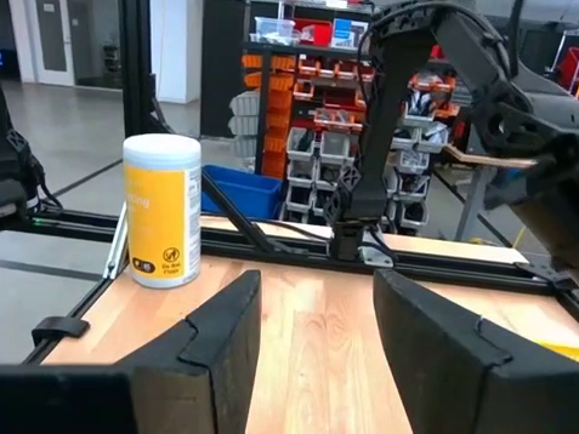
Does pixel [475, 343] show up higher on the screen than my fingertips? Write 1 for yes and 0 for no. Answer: 0.
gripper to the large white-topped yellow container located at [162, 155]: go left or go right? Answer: Left.
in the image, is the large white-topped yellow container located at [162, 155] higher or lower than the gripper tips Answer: Higher.
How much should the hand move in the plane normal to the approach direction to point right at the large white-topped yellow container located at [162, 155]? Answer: Left: 16.4 centimeters and down: 4.9 centimeters.
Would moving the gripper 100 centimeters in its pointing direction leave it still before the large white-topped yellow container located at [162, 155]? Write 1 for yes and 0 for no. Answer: 0
